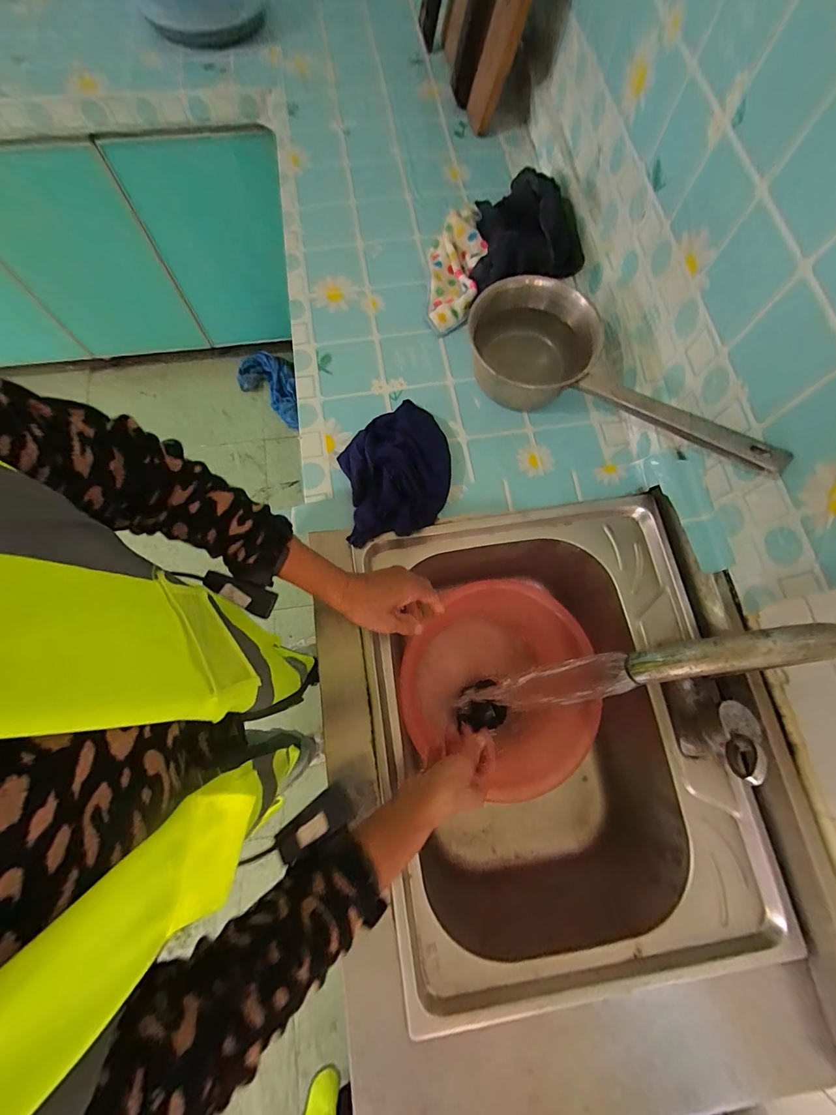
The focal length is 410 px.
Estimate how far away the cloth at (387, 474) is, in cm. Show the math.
Edge pixels: (405, 400), (405, 536)
Physical size ~ 18.6 cm
Size in the image = 536 - 400 = 136 px
Depth = focal length * physical size / size in the image = 410 * 18.6 / 136 = 56.1 cm
